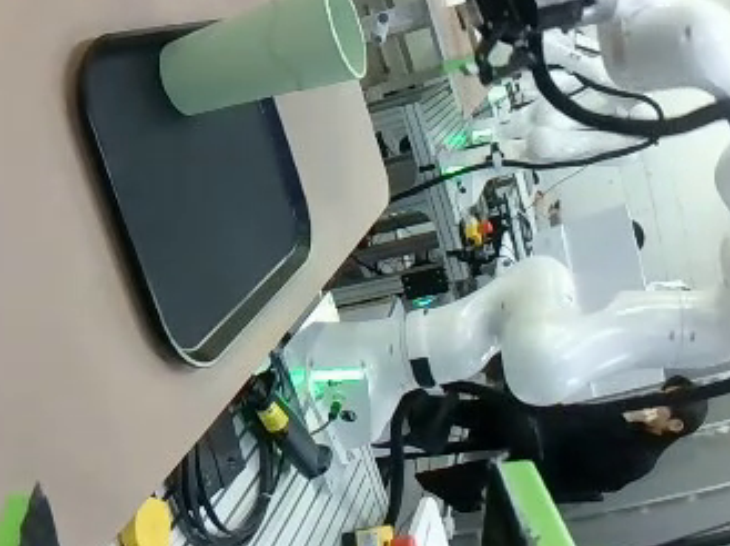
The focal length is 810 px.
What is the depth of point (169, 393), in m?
0.57
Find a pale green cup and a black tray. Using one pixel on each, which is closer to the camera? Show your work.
Pale green cup: pixel (300, 41), depth ~ 59.7 cm
Black tray: pixel (207, 203), depth ~ 68.7 cm
Compare the depths: 59.7 < 68.7
Closer: pale green cup
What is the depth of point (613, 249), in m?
2.55
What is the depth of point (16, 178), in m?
0.47
